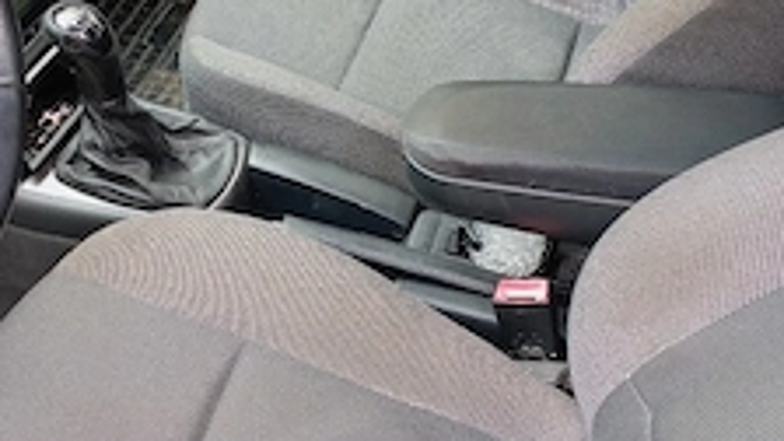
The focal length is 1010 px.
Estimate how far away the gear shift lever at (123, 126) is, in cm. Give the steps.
Opposite edges: (46, 16), (235, 187)
Physical size ≈ 24.5 cm
Size in pixels = √((235 − 46)² + (187 − 16)²) = 255 px
Depth = focal length × physical size ÷ size in pixels = 1010 × 24.5 ÷ 255 = 97.0 cm
